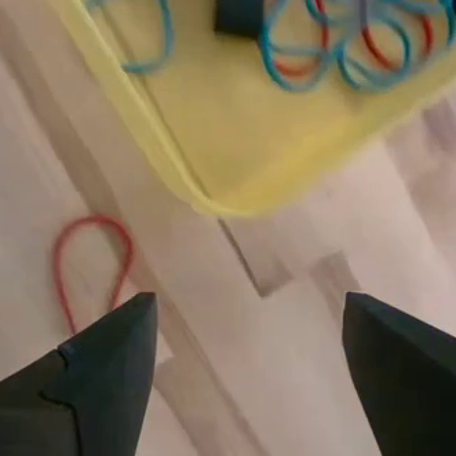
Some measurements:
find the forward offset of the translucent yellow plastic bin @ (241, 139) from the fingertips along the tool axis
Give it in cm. About 10.1 centimetres.
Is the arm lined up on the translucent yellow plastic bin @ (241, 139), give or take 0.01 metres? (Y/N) N.
